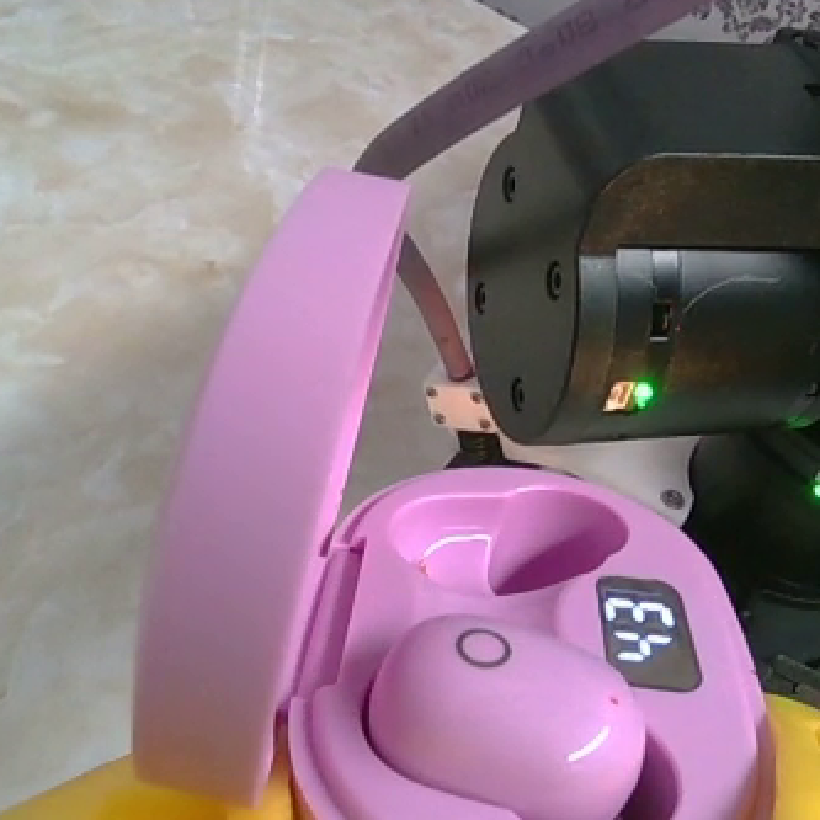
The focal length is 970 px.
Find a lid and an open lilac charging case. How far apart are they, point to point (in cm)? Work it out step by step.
Lid: pixel (257, 520), depth ≈ 5.6 cm
Open lilac charging case: pixel (727, 789), depth ≈ 7.2 cm
Offset across the image ≈ 3.8 cm
Depth offset = 7.2 - 5.6 = 1.6 cm
Straight-line distance = sqrt(offset across the image^2 + depth offset^2) = sqrt(3.8^2 + 1.6^2) = 4.1 cm
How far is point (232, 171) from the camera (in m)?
0.476
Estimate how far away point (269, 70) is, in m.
0.557
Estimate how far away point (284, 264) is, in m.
0.067
